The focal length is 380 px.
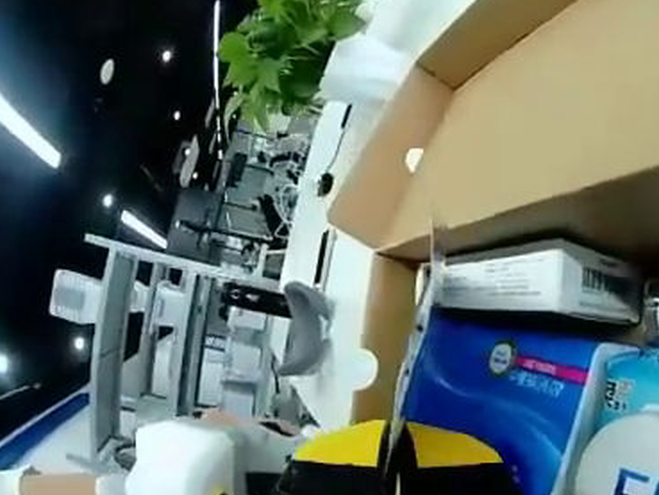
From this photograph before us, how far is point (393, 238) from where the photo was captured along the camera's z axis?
0.708 ft

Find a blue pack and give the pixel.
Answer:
[504, 392]

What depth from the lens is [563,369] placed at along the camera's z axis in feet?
0.365

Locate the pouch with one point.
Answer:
(417, 333)

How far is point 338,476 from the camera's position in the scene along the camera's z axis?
79 mm

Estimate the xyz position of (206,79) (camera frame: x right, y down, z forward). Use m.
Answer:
(-1.790, -2.336, 4.738)

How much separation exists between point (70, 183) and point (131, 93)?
1.147 metres

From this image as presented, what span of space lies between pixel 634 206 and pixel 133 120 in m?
4.034

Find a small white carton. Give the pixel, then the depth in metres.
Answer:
(531,276), 0.130 metres

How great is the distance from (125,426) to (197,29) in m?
4.314

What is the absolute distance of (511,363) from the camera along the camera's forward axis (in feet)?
0.452

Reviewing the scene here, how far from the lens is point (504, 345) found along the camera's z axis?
146mm

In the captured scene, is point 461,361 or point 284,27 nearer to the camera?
point 461,361

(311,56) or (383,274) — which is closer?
(383,274)

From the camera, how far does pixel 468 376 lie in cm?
16.2

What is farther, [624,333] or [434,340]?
[434,340]

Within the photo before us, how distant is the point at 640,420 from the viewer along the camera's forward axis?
0.069 metres

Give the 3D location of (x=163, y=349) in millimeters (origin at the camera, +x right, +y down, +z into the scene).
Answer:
(-1396, 819, 2831)

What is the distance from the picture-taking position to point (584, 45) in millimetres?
119

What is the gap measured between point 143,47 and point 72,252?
2036mm
